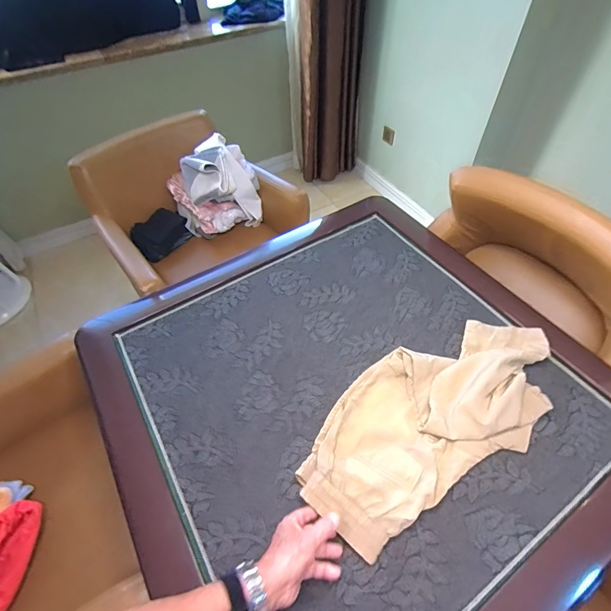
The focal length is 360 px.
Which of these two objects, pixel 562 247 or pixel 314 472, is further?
pixel 562 247

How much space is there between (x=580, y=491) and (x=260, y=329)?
2.219 feet

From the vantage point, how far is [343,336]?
0.835 meters

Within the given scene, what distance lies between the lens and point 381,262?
0.976m

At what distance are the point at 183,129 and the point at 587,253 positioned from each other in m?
1.364

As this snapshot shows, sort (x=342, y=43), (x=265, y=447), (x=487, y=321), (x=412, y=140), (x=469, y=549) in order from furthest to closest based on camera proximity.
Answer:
(x=412, y=140), (x=342, y=43), (x=487, y=321), (x=265, y=447), (x=469, y=549)

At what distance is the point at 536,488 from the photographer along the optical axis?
632 mm

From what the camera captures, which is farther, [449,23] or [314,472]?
[449,23]

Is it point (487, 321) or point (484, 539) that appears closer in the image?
point (484, 539)

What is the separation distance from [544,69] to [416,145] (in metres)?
0.784

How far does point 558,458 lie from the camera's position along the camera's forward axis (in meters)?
0.662

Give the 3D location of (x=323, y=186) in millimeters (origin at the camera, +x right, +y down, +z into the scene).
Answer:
(128, -842, 2564)

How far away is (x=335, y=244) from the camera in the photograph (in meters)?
1.031

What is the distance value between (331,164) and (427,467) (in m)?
2.184

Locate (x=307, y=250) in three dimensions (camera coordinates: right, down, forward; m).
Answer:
(0.006, -0.155, 1.023)

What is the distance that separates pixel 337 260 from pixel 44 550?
1.032m

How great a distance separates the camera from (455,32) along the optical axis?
173.6cm

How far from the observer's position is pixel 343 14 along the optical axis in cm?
178.8

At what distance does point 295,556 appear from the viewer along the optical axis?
479 mm

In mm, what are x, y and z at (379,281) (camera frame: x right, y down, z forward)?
(189, -61, 933)

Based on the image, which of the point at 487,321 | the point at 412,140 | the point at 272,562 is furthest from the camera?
the point at 412,140

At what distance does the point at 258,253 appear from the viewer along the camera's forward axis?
3.398 feet

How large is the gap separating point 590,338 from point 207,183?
131.1 cm
